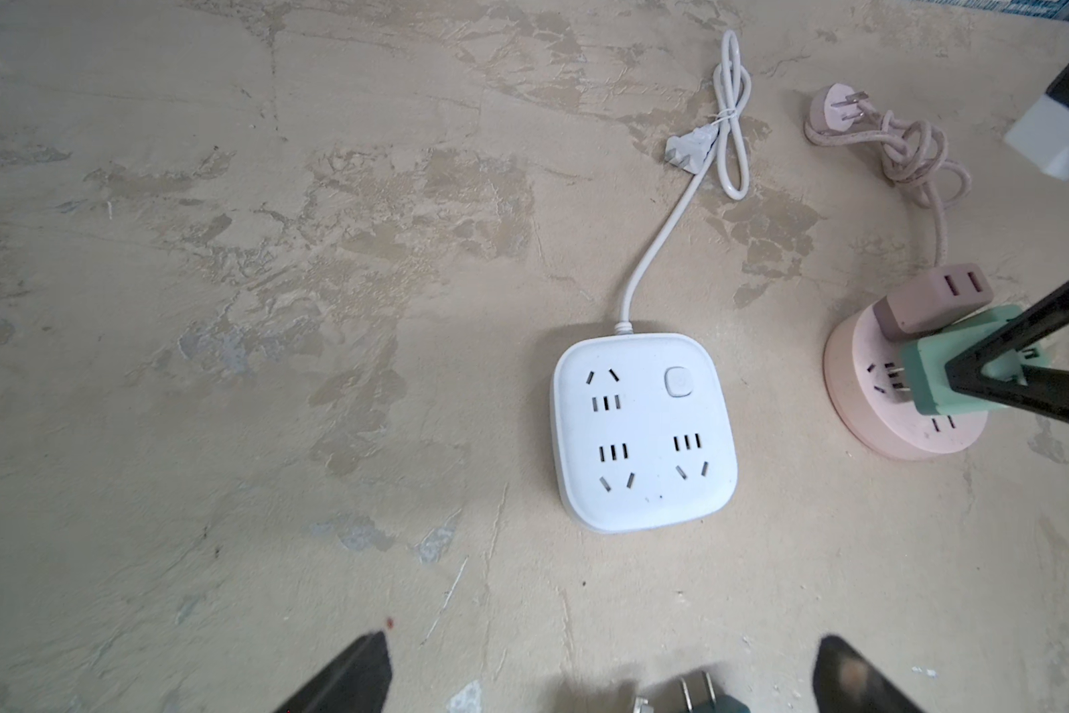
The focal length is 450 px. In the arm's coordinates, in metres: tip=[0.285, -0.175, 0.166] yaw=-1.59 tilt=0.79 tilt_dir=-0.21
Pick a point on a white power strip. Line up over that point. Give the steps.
White power strip: at (646, 435)
Spot straight below the gripper: (541, 546)
Gap right in the image ≈ 0.052 m
Gap up in the image ≈ 0.053 m
Image right, in the arm's axes = (cos(yaw), sin(yaw)) = (cos(-1.59), sin(-1.59)) = (-0.019, -1.000)
Image up, in the arm's axes = (-sin(yaw), cos(yaw)) = (1.000, -0.019)
Move = gap right × image right + gap up × image up = 0.052 × (-0.019, -1.000) + 0.053 × (1.000, -0.019) = (0.052, -0.053) m
New position = tip + move = (0.285, -0.175) + (0.052, -0.053) = (0.337, -0.228) m
Distance to move = √(0.052² + (-0.053)²) = 0.074 m
Lined up before the move (within 0.02 m)? 0.074 ≥ 0.02, so no
